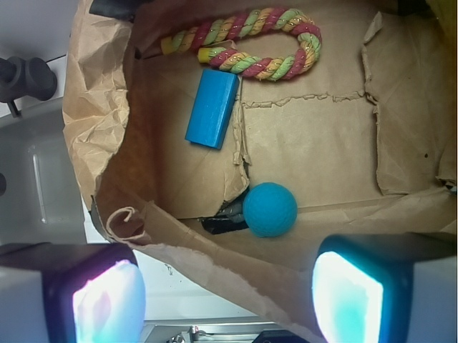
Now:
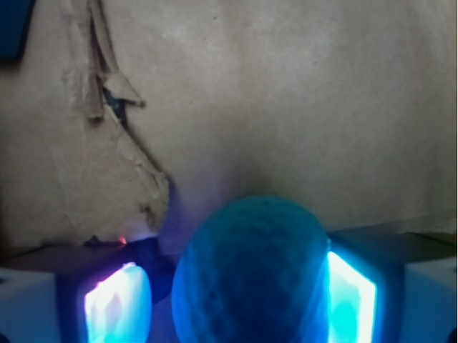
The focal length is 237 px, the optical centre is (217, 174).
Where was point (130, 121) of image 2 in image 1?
[248, 169]
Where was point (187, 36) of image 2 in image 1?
[267, 145]
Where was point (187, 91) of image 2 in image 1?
[267, 160]
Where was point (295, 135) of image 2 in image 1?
[298, 173]
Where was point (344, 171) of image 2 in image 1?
[314, 184]
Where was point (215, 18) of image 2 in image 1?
[275, 140]
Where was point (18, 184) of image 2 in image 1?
[215, 183]
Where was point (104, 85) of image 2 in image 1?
[244, 157]
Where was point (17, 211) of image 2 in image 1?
[213, 192]
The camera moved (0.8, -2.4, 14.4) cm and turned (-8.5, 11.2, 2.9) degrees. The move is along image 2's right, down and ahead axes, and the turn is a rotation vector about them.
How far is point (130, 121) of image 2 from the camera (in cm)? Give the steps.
Same point in image 1: (248, 169)
Lens distortion: small
Corrected for the turn = (248, 169) rotated by (8.5, -11.2, -2.9) degrees = (200, 133)
Shift in x = 200 - 130 = 70 px
Pixels from centre = 200 - 217 = -17 px
Depth = (focal length × move right - pixels from centre × move ahead) / shift = (237 × 0.8 - (-17) × 14.4) / 70 = (189.6 - (-244.8)) / 70 = 434.4 / 70 = 6.2 cm
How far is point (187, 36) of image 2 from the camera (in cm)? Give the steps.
Same point in image 1: (267, 145)
Lens distortion: small
Corrected for the turn = (267, 145) rotated by (8.5, -11.2, -2.9) degrees = (218, 108)
Shift in y = 108 - 36 = 72 px
Pixels from centre = 108 - 174 = -66 px
Depth = (focal length × move down - pixels from centre × move ahead) / shift = (237 × (-2.4) - (-66) × 14.4) / 72 = (-568.8 - (-950.4)) / 72 = 381.6 / 72 = 5.3 cm
